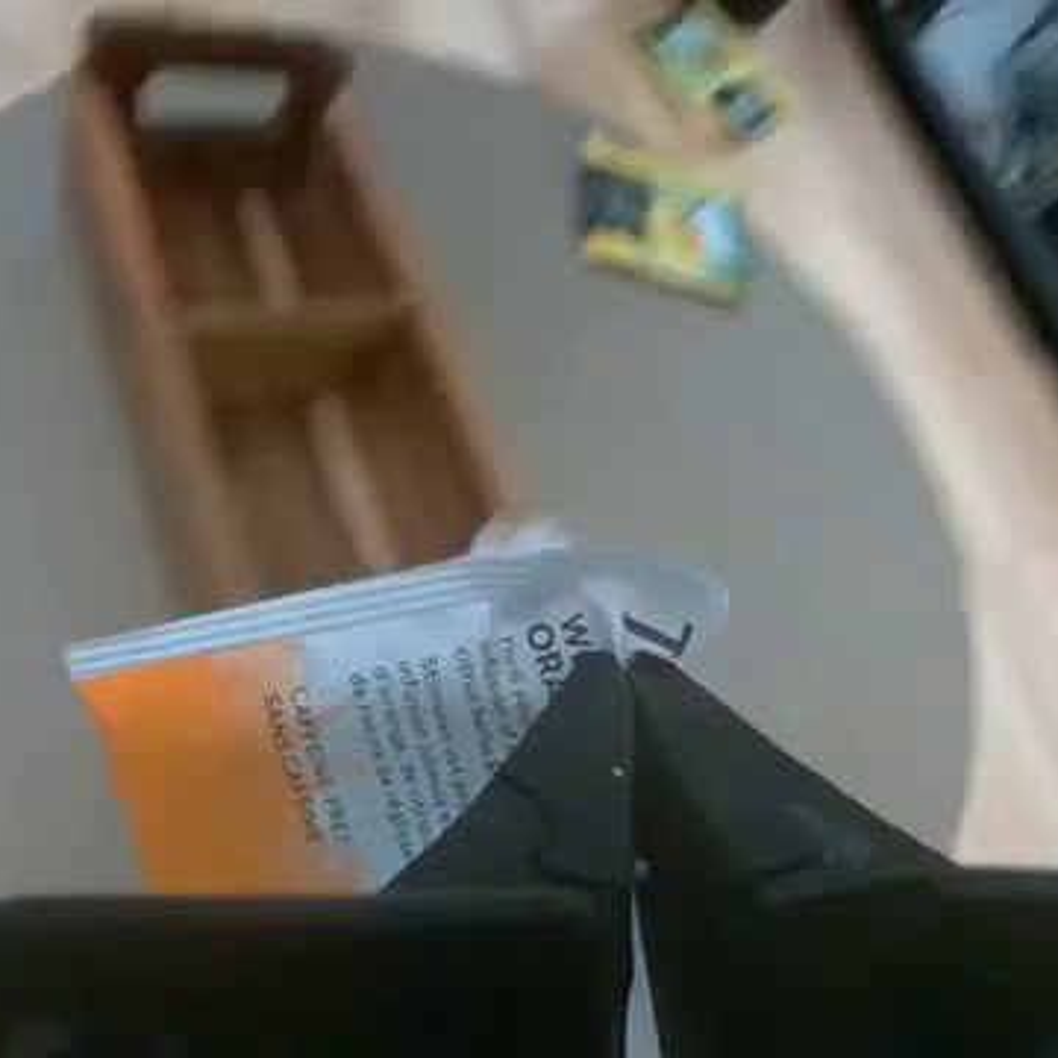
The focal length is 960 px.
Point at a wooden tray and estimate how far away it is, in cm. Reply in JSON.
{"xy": [327, 483], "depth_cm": 27.0}
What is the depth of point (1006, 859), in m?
0.32
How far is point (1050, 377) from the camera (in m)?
0.47
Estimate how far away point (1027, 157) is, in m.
2.46
